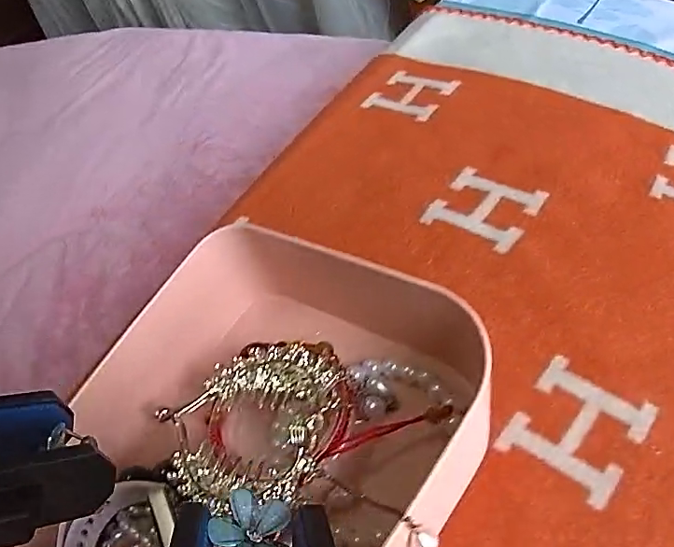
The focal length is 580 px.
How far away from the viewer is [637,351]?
0.199m

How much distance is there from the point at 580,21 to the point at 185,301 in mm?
340

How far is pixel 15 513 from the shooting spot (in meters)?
0.097

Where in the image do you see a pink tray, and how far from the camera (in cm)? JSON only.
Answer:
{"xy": [473, 419], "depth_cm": 15.7}

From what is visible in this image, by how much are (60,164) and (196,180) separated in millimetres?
264

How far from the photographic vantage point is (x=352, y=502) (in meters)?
0.184

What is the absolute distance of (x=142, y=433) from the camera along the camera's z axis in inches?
8.76

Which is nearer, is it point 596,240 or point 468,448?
point 468,448

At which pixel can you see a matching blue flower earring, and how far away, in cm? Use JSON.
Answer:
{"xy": [252, 538], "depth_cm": 10.8}

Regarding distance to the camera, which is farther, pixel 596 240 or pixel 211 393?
pixel 596 240

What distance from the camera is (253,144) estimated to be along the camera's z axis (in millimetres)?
576

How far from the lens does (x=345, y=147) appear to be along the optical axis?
1.048 ft

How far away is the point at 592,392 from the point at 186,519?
0.154 metres

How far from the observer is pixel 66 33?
195.4cm

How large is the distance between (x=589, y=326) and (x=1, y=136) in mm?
960

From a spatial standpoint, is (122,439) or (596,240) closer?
(122,439)

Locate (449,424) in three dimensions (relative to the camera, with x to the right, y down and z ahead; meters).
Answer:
(0.040, 0.051, 0.192)

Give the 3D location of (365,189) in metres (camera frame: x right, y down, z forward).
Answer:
(0.015, -0.043, 0.291)

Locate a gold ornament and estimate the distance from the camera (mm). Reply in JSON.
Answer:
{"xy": [271, 388], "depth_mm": 211}

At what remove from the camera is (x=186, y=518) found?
10.2 centimetres
